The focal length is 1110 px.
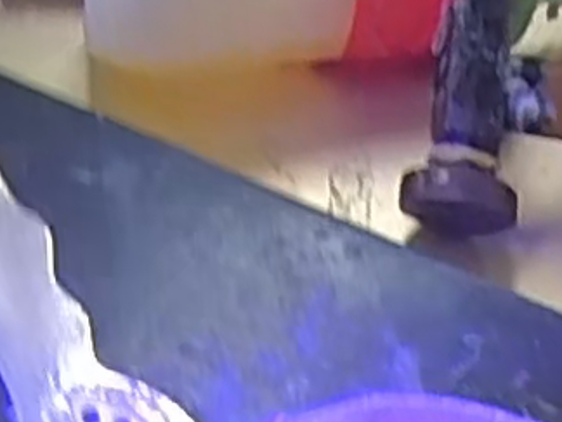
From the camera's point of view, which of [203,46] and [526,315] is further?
[203,46]

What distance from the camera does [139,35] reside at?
31.3 cm

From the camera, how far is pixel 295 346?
9.56 inches

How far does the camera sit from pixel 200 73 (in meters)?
0.317

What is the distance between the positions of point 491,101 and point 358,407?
0.104m

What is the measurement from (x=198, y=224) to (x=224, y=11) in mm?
76

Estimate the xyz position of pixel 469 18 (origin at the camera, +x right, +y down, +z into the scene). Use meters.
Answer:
(0.048, -0.049, 0.283)

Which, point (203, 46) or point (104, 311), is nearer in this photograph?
point (104, 311)

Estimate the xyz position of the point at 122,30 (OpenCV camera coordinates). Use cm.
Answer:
(-4.4, -5.0, 31.2)

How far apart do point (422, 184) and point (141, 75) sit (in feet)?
0.291

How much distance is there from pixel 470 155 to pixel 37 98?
0.374ft

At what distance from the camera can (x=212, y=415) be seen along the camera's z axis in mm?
229

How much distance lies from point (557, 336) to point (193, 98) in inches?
4.97

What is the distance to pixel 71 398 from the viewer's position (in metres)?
0.231

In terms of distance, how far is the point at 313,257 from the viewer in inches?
10.25

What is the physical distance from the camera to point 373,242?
0.265 metres

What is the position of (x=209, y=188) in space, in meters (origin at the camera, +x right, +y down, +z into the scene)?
(-0.018, -0.006, 0.276)

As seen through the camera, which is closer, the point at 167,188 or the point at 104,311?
the point at 104,311

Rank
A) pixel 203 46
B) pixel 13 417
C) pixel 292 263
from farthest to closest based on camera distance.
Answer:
1. pixel 203 46
2. pixel 292 263
3. pixel 13 417

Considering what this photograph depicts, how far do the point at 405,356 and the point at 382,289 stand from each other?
0.059 ft

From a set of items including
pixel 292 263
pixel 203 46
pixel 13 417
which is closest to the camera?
pixel 13 417

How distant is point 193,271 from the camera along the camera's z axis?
25.7 centimetres

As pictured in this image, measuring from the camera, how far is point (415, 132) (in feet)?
1.050
